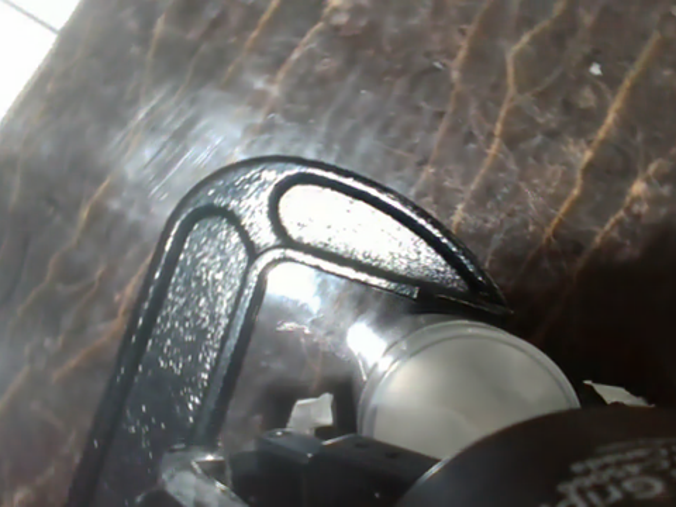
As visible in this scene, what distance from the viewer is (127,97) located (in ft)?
0.877

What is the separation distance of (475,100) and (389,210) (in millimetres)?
62

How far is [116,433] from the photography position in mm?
257

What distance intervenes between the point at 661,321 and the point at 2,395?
0.275m

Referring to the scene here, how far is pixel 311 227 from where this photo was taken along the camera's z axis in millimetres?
252

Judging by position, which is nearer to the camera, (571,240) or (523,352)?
(523,352)

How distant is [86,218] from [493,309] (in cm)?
17.0

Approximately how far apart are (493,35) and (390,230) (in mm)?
94

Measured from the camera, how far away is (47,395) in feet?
0.869

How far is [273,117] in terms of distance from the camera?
26.7cm

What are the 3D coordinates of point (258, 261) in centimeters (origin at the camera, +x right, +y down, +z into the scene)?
(-3.2, 0.3, 25.3)

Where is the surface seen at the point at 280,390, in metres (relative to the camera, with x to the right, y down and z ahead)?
(-0.024, 0.057, 0.265)

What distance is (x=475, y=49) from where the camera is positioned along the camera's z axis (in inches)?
10.50

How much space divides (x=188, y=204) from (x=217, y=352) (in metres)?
0.061

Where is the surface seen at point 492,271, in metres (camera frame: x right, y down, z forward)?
(0.064, 0.007, 0.266)

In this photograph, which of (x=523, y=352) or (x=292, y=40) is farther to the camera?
(x=292, y=40)

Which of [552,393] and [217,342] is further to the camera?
[217,342]

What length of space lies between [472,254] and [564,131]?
0.067 m

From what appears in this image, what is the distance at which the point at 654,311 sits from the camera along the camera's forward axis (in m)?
0.266

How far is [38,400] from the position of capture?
0.868 ft

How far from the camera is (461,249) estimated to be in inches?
9.77
